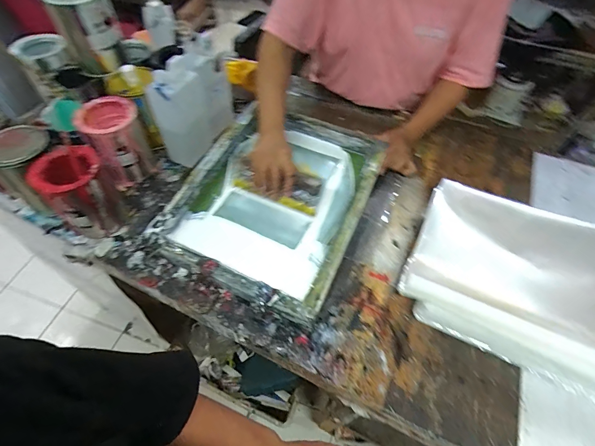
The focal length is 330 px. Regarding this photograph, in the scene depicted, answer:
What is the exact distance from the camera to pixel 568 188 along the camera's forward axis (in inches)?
29.88

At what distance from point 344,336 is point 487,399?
235mm

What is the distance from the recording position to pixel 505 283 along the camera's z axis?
0.56 m

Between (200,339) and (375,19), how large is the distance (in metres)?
1.17

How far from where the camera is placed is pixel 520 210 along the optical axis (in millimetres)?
640

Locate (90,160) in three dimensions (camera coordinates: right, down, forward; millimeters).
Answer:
(-376, -114, 598)

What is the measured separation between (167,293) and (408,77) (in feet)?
2.55

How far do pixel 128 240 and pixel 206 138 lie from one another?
317 mm

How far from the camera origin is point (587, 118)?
151.9cm

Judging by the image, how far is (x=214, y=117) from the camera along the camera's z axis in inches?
30.83

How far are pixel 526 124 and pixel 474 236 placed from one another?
139.0 centimetres

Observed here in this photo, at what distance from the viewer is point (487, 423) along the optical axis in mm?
490

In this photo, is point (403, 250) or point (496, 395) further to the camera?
point (403, 250)

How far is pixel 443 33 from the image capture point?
2.602 ft

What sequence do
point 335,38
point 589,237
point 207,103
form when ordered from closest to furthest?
point 589,237, point 207,103, point 335,38

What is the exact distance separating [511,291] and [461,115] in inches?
50.53

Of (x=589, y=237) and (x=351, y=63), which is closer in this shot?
(x=589, y=237)

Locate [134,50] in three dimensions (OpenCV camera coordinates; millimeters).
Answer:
(-412, -436, 830)

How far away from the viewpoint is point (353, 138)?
0.78 m

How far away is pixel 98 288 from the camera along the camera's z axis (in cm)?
139.4

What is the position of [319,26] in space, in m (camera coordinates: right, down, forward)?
(0.053, -0.479, 0.801)

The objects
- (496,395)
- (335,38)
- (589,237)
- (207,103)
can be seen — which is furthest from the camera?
(335,38)

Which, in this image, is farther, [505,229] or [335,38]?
[335,38]
